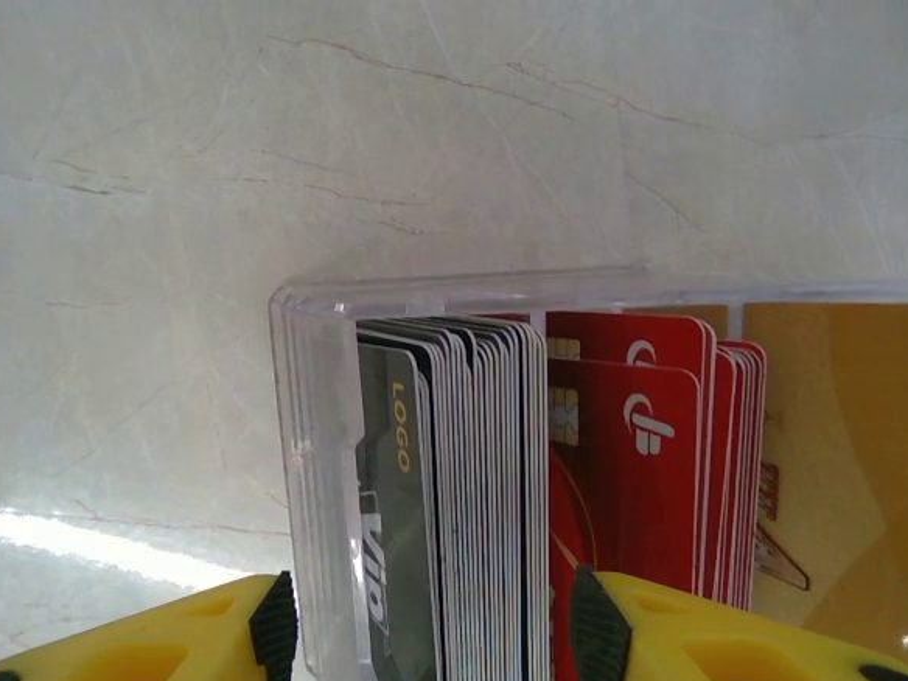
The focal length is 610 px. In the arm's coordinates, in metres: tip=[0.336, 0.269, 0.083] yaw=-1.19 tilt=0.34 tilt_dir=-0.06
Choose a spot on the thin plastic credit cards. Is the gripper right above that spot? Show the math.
Thin plastic credit cards: pixel (462, 512)
Going straight down, the gripper lands at: (424, 577)
Error right in the picture ≈ 0.007 m
Error up in the picture ≈ 0.010 m
Picture right, in the arm's axes = (cos(yaw), sin(yaw)) = (cos(-1.19), sin(-1.19)) = (0.372, -0.928)
Picture up, in the arm's axes = (-sin(yaw), cos(yaw)) = (0.928, 0.372)
Move = error right × picture right + error up × picture up = 0.007 × (0.372, -0.928) + 0.010 × (0.928, 0.372) = (0.012, -0.003) m
Target = tip + move = (0.336, 0.269) + (0.012, -0.003) = (0.348, 0.266) m
Distance to move = √(0.012² + (-0.003)²) = 0.012 m
Lined up (within 0.02 m)? 0.012 < 0.02, so yes
